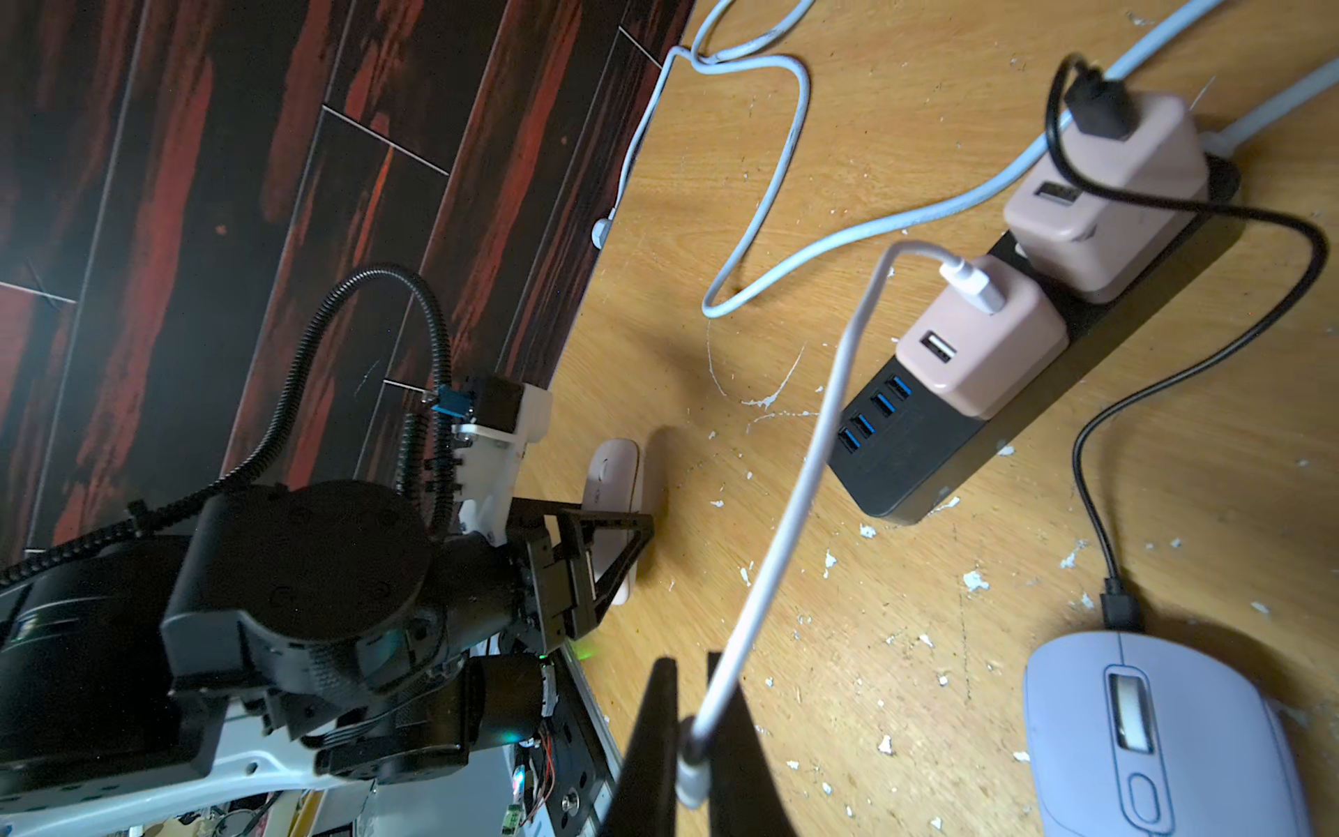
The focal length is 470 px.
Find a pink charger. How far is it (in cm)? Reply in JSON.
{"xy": [978, 342], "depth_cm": 14.8}
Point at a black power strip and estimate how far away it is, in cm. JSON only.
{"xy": [928, 449], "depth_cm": 19.2}
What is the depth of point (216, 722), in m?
0.177
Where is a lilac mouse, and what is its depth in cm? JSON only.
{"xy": [1159, 746], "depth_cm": 13.2}
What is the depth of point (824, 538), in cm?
25.2
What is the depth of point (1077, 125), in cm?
13.6
